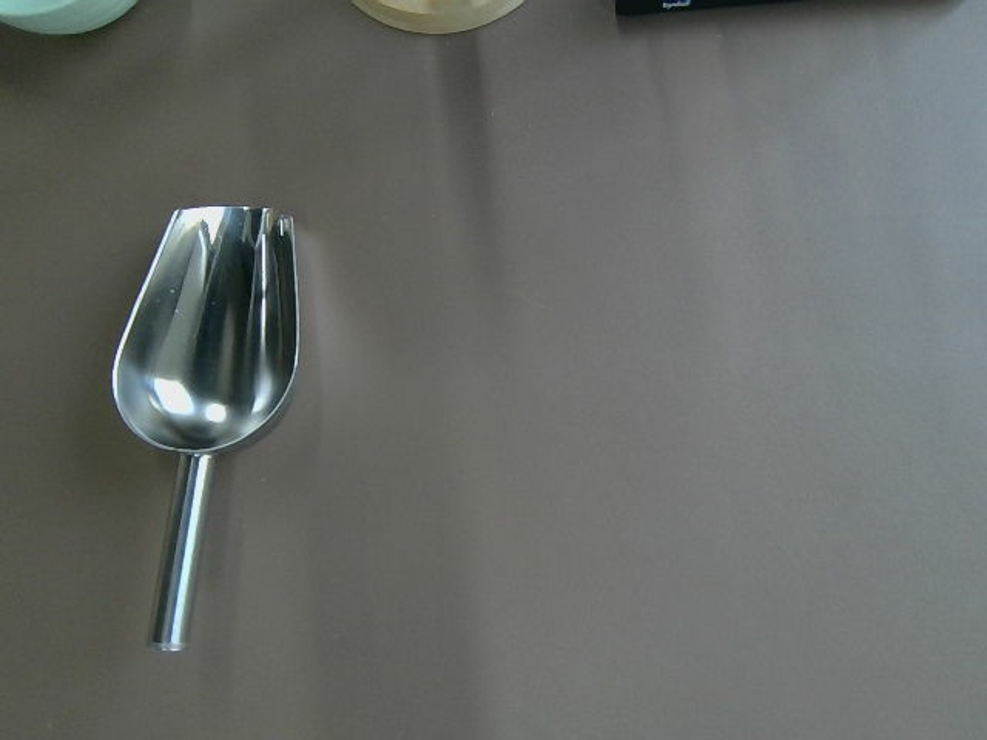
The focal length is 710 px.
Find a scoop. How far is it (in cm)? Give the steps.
Pixel: (207, 353)
Edges: (112, 390), (245, 441)
Apparent size = √((245 - 112)² + (441 - 390)²) = 142 px
Physical size ≈ 7.2 cm
Depth = focal length × physical size / apparent size = 710 × 7.2 / 142 = 36.0 cm
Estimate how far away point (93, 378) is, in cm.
41.5
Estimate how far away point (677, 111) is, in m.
0.41
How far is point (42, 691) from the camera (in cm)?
39.5
